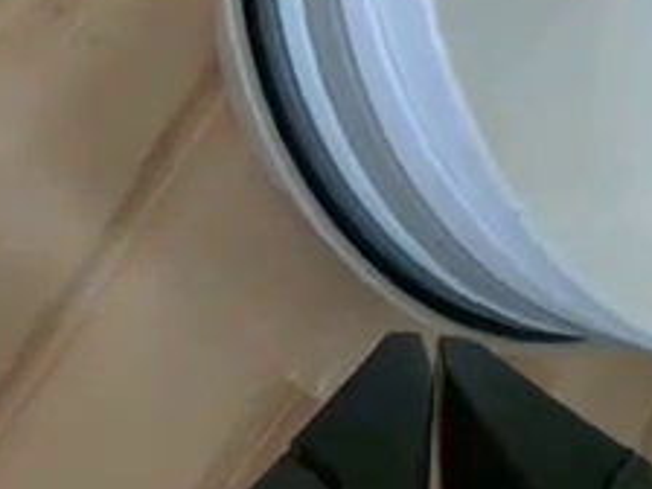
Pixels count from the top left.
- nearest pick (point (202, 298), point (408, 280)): Point (408, 280).
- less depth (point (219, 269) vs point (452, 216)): Point (452, 216).
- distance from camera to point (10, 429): 8.8 inches.
